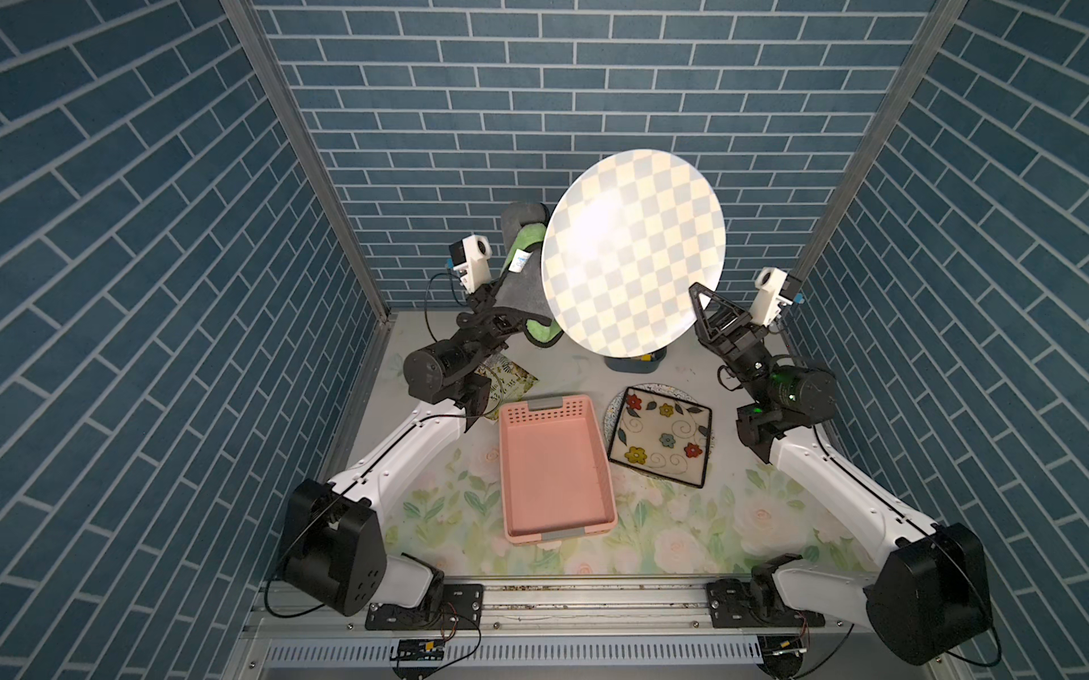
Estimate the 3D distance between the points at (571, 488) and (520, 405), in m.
0.207
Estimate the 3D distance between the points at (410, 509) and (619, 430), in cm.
47.6
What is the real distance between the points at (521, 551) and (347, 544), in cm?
47.3
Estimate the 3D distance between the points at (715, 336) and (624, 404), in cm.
47.3
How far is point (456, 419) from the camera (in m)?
0.560
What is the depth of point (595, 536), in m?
0.824
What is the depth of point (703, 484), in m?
0.874
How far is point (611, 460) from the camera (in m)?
0.916
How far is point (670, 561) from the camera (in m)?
0.809
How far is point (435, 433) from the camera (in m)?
0.527
